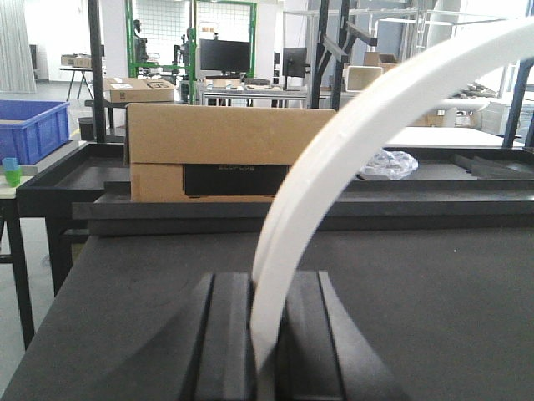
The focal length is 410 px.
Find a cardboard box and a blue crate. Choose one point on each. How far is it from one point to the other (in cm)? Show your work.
Cardboard box: at (180, 144), depth ≈ 89.9 cm
Blue crate: at (30, 139), depth ≈ 136.4 cm
Offset in the image plane ≈ 57.9 cm
Depth offset = 136.4 − 89.9 = 46.5 cm
Distance = √(offset in the image plane² + depth offset²) = √(57.9² + 46.5²) = 74.3 cm
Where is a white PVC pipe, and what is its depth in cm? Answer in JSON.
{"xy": [399, 96], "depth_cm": 7.6}
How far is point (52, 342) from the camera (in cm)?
59.8
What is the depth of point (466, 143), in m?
2.226
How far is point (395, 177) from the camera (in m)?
1.408
